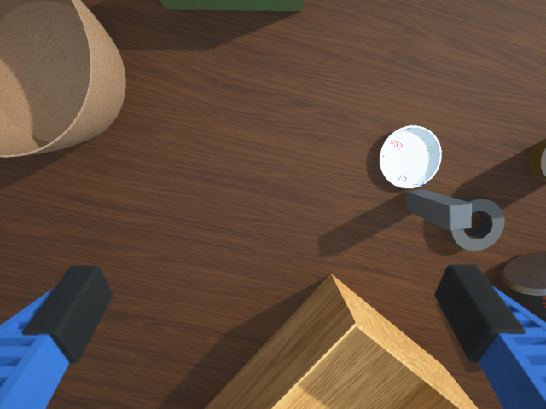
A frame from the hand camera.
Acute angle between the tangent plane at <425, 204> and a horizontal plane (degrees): 90
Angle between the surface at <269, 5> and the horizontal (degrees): 90
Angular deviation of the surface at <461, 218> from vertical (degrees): 90
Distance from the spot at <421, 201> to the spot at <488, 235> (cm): 10
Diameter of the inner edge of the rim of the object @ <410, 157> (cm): 6
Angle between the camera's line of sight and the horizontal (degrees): 79
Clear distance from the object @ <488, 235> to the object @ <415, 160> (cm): 4
